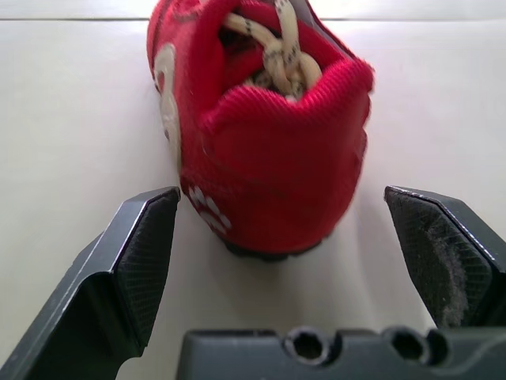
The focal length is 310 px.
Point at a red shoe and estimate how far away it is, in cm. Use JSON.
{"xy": [264, 130], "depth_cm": 6.3}
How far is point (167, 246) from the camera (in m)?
0.089
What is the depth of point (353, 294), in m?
0.100
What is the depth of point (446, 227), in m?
0.071
